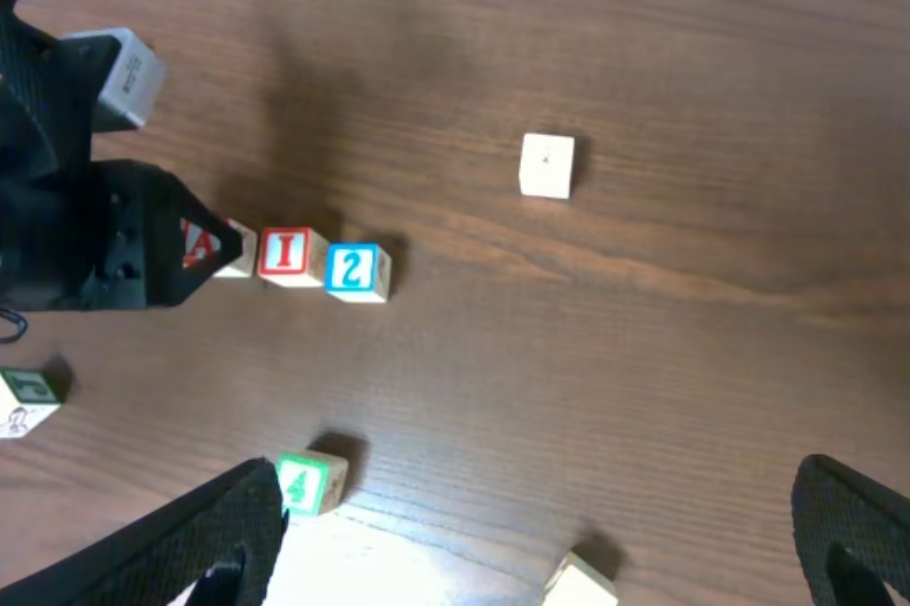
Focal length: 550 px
How far must the arm move sideways so the gripper is aligned with the pale block near (26, 401)? Answer: Centering the tool tip on the pale block near (26, 401) calls for a sideways translation of 299 millimetres left.
Tell me how much farther the gripper must advance to line up with the pale block near (26, 401). Answer: The fingertips would draw level with the pale block near (26, 401) after a forward move of 192 millimetres.
